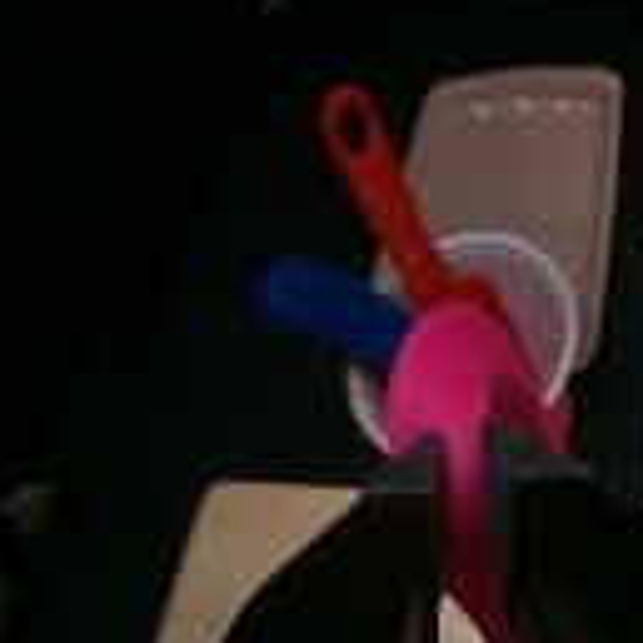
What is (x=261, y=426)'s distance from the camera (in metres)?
0.480

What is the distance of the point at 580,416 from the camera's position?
1.338ft

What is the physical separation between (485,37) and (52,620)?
0.437 m

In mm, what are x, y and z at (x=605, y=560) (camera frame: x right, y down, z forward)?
(33, 21, 86)

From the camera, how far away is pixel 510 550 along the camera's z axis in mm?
114

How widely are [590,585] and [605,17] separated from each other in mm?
568

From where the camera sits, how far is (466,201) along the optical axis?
0.522 m

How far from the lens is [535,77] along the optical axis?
0.557 m

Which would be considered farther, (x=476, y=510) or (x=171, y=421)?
(x=171, y=421)

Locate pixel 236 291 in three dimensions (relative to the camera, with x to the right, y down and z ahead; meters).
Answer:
(-0.057, -0.015, 0.551)

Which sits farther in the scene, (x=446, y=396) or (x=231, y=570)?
(x=231, y=570)

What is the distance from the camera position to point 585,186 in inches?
19.46

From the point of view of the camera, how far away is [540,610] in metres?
0.098

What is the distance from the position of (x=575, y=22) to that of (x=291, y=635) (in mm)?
581

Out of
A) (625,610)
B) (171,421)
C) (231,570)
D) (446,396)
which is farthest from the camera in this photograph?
(171,421)

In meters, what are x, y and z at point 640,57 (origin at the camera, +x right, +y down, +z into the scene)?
(0.232, -0.145, 0.544)

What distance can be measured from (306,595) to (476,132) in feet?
1.632

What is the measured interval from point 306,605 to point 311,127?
0.554 meters

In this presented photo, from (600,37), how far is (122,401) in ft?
1.298

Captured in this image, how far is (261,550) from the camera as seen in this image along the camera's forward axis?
301mm

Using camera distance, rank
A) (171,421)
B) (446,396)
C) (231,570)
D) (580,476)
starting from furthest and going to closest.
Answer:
(171,421), (231,570), (446,396), (580,476)

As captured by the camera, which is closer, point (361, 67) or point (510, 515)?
point (510, 515)

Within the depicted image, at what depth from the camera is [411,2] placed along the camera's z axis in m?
0.664
